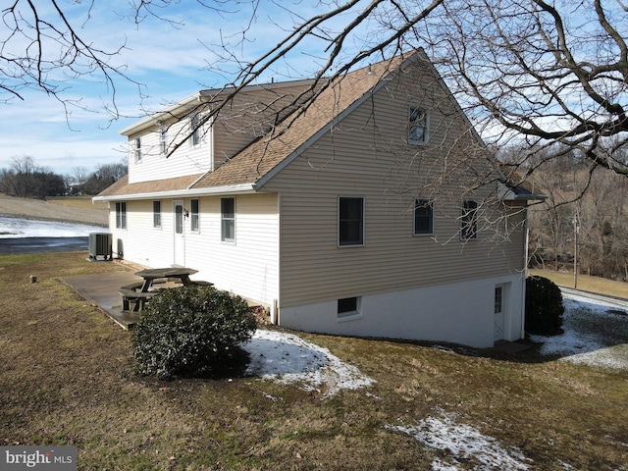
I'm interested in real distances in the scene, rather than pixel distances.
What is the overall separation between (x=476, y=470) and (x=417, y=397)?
7.91 feet

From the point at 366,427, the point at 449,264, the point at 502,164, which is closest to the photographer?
the point at 366,427

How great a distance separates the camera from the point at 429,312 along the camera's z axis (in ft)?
44.2

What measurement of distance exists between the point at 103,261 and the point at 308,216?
13.0 m

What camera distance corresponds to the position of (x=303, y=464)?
14.7 feet

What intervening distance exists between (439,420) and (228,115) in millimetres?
4859

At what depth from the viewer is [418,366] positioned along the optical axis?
360 inches

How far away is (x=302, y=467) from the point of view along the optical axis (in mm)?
4418

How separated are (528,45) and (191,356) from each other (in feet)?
22.8

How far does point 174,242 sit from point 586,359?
13.8m

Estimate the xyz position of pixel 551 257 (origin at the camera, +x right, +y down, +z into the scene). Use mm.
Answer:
(23062, 2140, 43906)

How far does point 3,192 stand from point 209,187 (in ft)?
258

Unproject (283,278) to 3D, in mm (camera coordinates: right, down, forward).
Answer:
(-701, 968, 10273)

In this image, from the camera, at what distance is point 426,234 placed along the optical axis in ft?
43.2

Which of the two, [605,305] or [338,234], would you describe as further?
[605,305]

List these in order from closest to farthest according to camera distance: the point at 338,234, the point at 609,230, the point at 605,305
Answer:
1. the point at 338,234
2. the point at 605,305
3. the point at 609,230

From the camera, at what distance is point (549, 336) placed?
17.1m

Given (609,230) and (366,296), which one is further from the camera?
(609,230)

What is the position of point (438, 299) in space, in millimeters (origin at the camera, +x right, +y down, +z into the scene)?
(3750, 1942, 13688)

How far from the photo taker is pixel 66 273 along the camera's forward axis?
1641 cm

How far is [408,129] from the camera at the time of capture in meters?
12.6

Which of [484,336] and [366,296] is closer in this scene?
[366,296]

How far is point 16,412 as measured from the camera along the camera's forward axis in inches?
205
